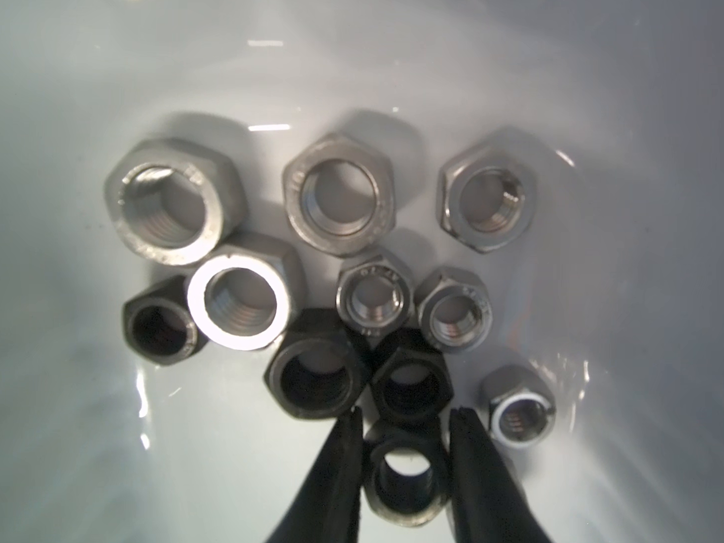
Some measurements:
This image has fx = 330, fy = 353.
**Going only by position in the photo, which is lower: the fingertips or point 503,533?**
point 503,533

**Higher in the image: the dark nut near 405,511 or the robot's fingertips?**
the robot's fingertips

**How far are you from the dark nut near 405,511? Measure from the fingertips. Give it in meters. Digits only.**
0.017

